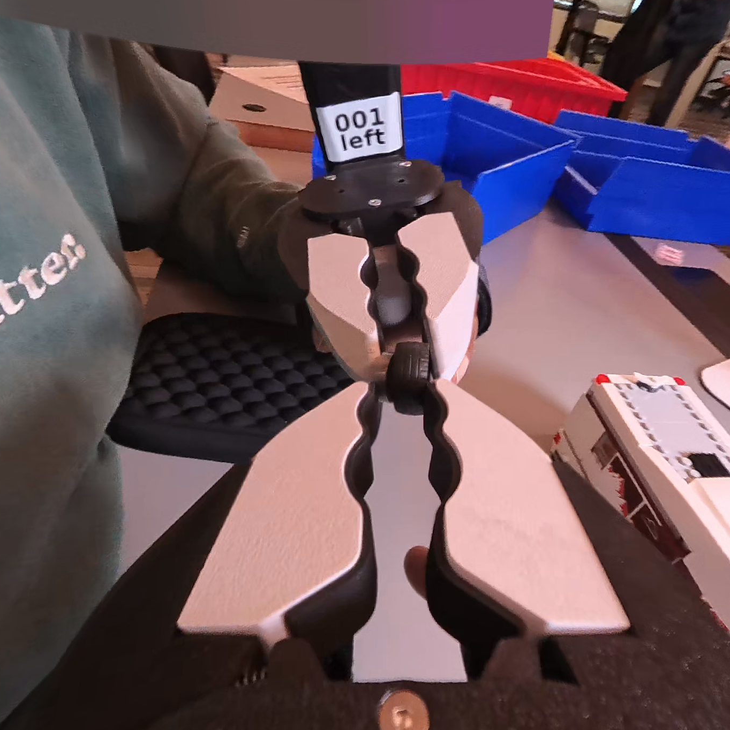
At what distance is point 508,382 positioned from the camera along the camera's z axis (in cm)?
35.7

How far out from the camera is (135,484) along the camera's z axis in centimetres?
25.3

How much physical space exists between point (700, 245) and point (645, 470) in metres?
0.63

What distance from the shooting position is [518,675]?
50 mm

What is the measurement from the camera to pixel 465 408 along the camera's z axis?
0.11 meters

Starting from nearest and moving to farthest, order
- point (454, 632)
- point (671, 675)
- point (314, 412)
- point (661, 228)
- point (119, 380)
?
point (671, 675), point (454, 632), point (314, 412), point (119, 380), point (661, 228)

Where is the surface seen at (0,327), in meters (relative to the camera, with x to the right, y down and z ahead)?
(-0.131, -0.011, 0.174)

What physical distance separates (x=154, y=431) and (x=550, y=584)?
0.25 meters

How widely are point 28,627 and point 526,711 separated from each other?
19.9 centimetres

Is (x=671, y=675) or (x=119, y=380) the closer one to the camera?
(x=671, y=675)

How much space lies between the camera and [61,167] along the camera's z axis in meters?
0.24

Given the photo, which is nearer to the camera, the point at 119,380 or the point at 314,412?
the point at 314,412

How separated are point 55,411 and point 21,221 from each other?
2.94 inches

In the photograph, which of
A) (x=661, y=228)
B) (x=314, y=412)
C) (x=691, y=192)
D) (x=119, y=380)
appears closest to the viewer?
(x=314, y=412)

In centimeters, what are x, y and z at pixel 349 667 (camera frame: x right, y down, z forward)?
(-0.6, 14.3, 18.7)

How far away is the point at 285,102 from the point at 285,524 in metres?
0.85

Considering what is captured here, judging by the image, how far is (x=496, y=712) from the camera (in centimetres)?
4.4

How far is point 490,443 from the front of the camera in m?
0.10

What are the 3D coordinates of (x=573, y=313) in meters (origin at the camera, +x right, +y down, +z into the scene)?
(0.228, -0.052, 0.455)

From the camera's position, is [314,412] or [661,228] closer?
[314,412]

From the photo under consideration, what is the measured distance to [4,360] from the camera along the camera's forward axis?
0.571 feet

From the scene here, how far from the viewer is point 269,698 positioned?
0.157 feet

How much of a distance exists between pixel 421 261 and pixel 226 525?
0.13 m
